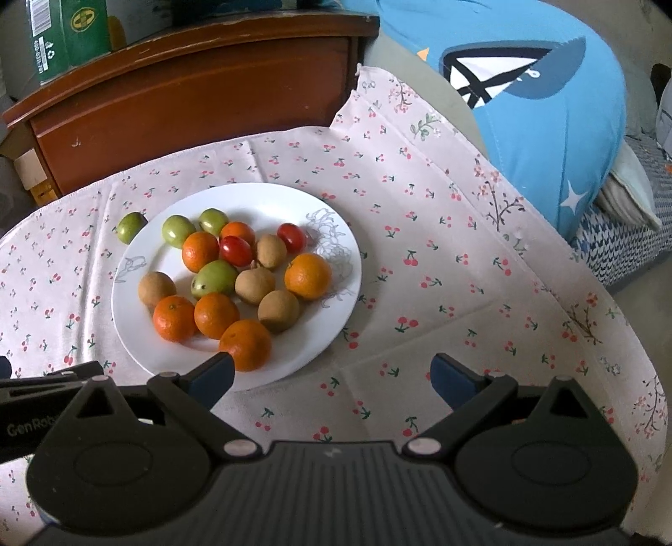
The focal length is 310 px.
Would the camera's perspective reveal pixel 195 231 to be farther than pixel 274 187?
No

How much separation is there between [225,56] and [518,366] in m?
0.42

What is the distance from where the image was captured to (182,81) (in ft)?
0.91

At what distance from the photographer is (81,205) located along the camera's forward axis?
0.29 meters

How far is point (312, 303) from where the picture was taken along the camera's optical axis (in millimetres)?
219

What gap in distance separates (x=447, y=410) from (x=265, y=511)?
172mm

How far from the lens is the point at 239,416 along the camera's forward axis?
0.17 m

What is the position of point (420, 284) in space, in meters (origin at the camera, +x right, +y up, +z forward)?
(0.070, -0.001, 0.244)

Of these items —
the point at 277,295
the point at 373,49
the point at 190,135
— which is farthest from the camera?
the point at 190,135

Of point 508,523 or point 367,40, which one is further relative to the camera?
point 367,40

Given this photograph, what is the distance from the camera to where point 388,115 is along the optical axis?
310 millimetres

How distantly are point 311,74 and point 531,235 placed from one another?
0.32 metres

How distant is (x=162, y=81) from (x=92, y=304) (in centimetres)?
25.7

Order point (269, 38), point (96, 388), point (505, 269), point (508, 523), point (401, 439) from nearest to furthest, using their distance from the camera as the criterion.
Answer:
point (508, 523) → point (96, 388) → point (401, 439) → point (505, 269) → point (269, 38)

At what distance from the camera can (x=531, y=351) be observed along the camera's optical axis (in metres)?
0.20

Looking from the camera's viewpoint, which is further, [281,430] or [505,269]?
[505,269]

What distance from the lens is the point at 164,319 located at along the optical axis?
18.5 cm

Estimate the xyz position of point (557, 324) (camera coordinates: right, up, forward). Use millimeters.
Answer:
(175, -32, 195)

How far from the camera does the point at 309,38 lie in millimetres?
288

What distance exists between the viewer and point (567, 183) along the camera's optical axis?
16.0cm

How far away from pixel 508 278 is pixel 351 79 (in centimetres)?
31.6

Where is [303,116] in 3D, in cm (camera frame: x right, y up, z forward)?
(-3.9, 22.2, 37.7)

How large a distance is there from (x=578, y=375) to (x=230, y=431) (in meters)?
0.25
